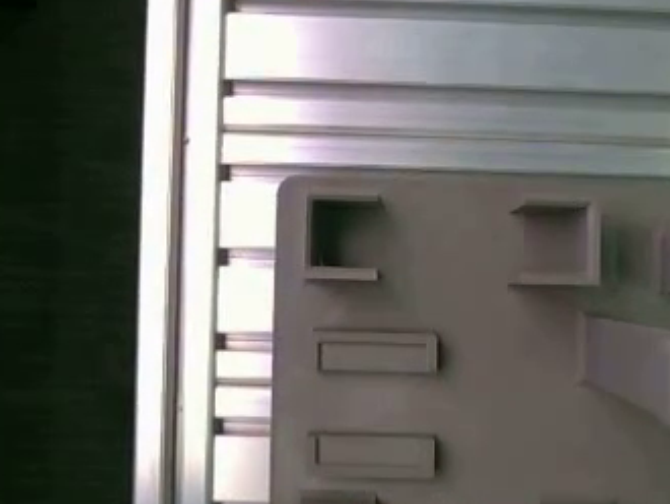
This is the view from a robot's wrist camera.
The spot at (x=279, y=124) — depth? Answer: Depth: 15.3 inches.
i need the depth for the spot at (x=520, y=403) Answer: It's 14.5 inches away.
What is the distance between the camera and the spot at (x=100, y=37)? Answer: Depth: 49.4 inches.
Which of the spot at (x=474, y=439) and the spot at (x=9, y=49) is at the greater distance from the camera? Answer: Looks like the spot at (x=9, y=49).
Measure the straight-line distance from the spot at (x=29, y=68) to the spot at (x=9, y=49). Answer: Estimated: 1.7 inches.
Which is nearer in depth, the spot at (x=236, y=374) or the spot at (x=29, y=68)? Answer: The spot at (x=236, y=374) sits closer.
